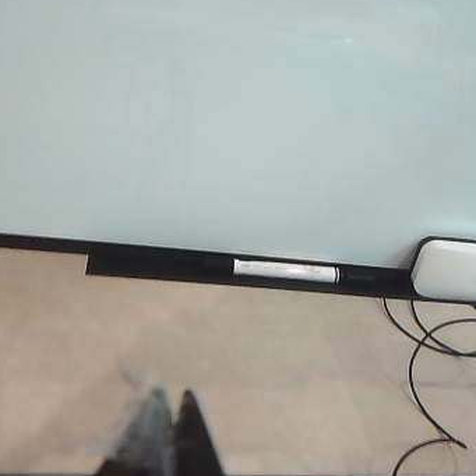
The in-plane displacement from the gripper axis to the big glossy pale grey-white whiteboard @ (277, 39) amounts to 4.3 centimetres right and 8.6 centimetres down.
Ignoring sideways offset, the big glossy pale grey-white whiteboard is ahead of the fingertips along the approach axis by 43.6 centimetres.
